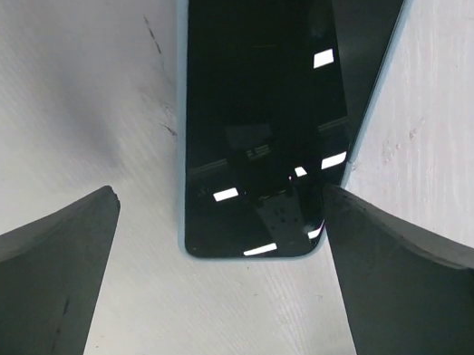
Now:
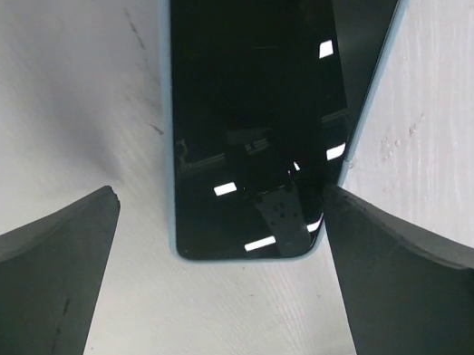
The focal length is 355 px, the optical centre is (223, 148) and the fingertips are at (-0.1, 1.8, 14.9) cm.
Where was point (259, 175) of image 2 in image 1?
[260, 180]
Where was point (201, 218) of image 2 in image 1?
[209, 217]
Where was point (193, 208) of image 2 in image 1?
[202, 207]
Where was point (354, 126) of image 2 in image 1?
[356, 132]
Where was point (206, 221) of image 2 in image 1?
[213, 220]
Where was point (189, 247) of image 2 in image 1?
[198, 245]
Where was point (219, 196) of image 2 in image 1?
[219, 201]
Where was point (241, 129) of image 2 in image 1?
[243, 135]
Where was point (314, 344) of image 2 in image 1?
[314, 345]
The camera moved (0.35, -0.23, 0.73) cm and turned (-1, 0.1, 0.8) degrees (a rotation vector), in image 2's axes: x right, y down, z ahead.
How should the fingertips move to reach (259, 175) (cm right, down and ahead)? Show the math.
Same point in image 1: (260, 180)
Lens distortion: small
With the camera's turn undone = (260, 180) rotated by (1, -0.1, -0.8) degrees = (260, 173)
Disparity in y = 173 - 175 = -2 px, too small to triangulate
Depth by eye ≈ 14.8 cm
Right of the camera = (x - centre x) × depth / focal length = (259 - 223) × 14.8 / 355 = 1.5 cm
Down from the camera = (y - centre y) × depth / focal length = (175 - 148) × 14.8 / 355 = 1.1 cm
From the fingertips = (right, down, depth) - fingertips = (1.5, 1.1, 14.8) - (-0.1, 1.8, 14.9) = (1.6, -0.7, -0.1) cm
Between the fingers? yes
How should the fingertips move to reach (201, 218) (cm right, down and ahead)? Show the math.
Same point in image 1: (209, 217)
Lens distortion: small
With the camera's turn undone = (209, 217) rotated by (1, -0.1, -0.8) degrees = (209, 211)
Disparity in x = 209 - 201 = 8 px, too small to triangulate
Depth by eye ≈ 16.2 cm
Right of the camera = (x - centre x) × depth / focal length = (201 - 223) × 16.2 / 355 = -1.0 cm
Down from the camera = (y - centre y) × depth / focal length = (218 - 148) × 16.2 / 355 = 3.2 cm
From the fingertips = (right, down, depth) - fingertips = (-1.0, 3.2, 16.2) - (-0.1, 1.8, 14.9) = (-0.9, 1.4, 1.3) cm
Between the fingers? no
